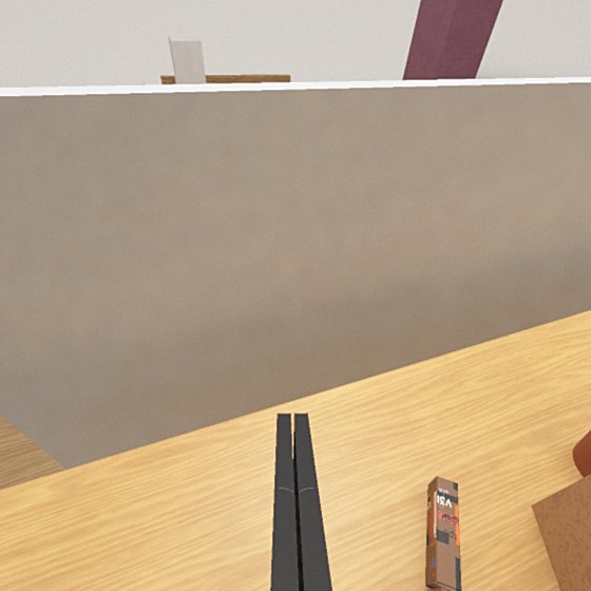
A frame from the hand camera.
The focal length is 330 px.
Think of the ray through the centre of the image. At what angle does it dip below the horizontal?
43 deg
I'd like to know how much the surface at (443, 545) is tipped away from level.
0 deg
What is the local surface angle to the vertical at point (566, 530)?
0 deg
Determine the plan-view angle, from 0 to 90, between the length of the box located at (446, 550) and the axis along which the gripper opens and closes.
70 deg
